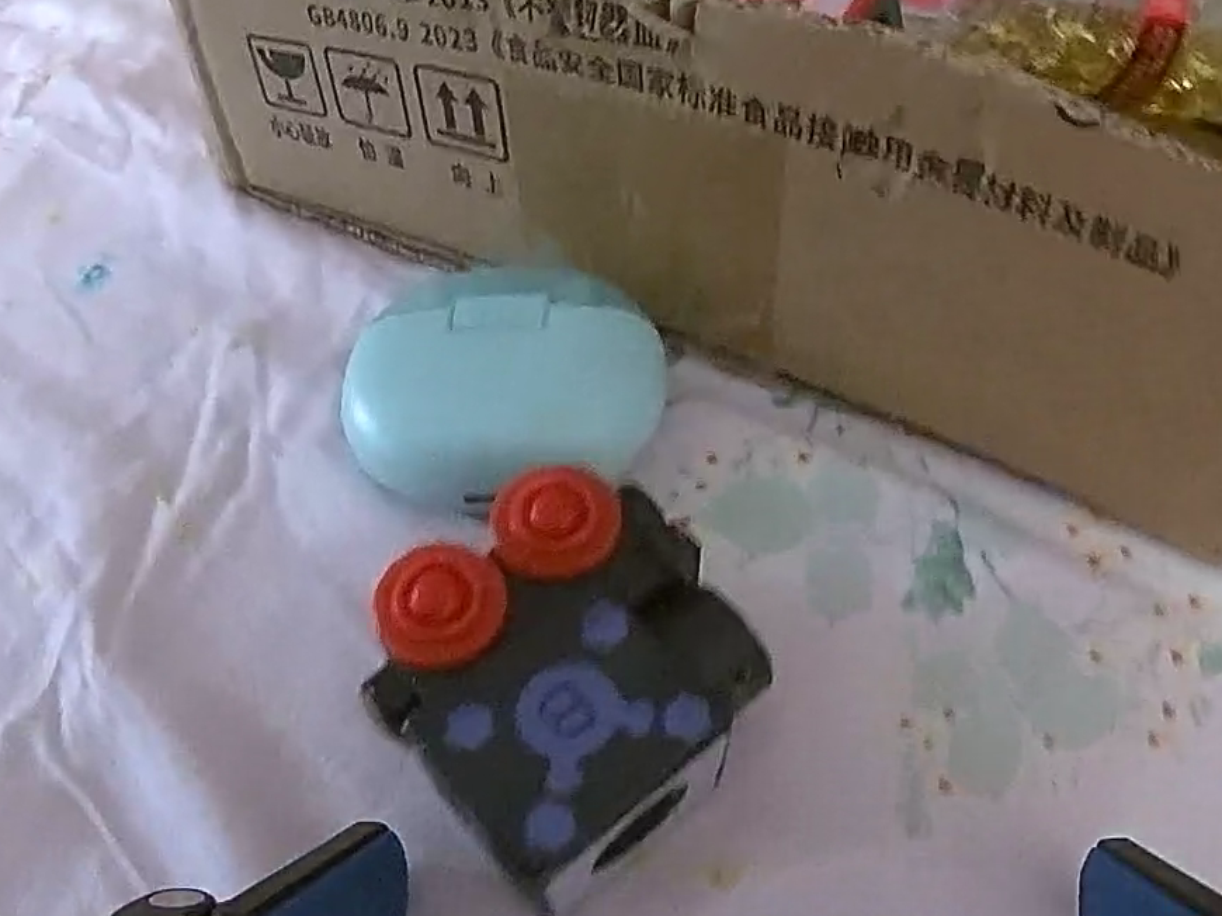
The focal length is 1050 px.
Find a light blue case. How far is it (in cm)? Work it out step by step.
Location: (500, 399)
Opposite edges: (340, 425), (663, 344)
Span in pixels = √((663 - 340)² + (425 - 344)²) = 333 px
Physical span ≈ 5.8 cm
Depth = focal length × physical span / span in pixels = 1050 × 5.8 / 333 = 18.3 cm
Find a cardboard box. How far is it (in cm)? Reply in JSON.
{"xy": [1063, 292], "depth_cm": 14.7}
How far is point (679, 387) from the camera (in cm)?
19.6
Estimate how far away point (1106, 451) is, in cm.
16.8
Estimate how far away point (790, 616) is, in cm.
17.4
